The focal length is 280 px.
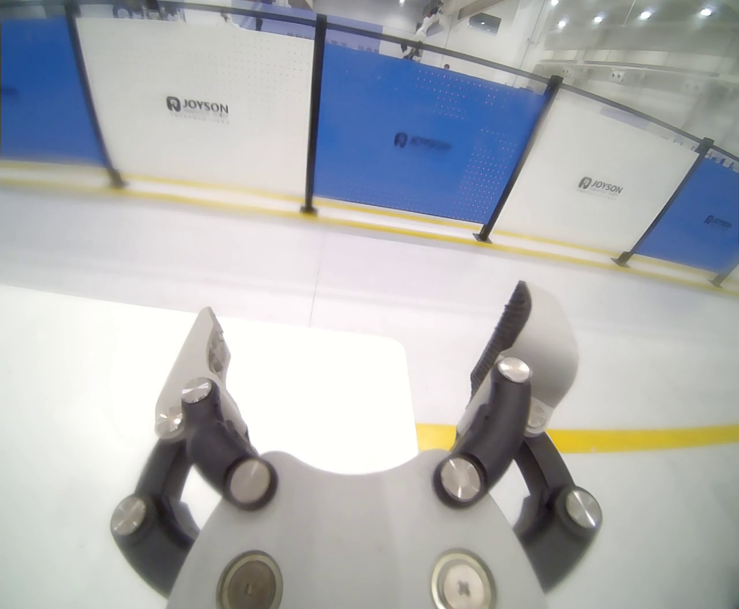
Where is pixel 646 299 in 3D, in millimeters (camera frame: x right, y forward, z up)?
(2181, 1996, -41)

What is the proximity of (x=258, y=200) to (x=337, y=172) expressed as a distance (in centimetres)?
63.1

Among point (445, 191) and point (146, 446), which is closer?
point (146, 446)

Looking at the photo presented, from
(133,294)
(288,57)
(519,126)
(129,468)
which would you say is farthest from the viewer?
(519,126)

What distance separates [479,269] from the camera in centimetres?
190.1

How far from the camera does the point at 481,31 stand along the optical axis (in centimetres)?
158.2

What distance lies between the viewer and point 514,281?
6.128 ft

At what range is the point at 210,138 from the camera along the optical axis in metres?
1.865

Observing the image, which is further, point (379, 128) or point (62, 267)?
point (379, 128)

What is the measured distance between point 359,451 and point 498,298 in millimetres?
1612

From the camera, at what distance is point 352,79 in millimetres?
1648

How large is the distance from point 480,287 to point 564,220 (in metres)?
1.218

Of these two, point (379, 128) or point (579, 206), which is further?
point (579, 206)

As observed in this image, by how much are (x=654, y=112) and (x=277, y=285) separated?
279.7cm

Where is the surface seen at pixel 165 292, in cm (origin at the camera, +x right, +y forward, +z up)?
(-95.8, 133.3, 0.7)

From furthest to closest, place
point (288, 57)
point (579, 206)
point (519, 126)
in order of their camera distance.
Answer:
point (579, 206), point (519, 126), point (288, 57)

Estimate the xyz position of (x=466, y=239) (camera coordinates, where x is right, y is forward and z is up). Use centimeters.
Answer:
(81.4, 218.0, 43.0)

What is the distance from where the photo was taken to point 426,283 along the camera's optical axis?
1692 mm

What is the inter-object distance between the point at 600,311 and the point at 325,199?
6.853 feet

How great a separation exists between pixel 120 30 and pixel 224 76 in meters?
0.645

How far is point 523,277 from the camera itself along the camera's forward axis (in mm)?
1925

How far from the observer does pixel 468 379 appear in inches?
48.42

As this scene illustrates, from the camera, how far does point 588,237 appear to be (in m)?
2.365
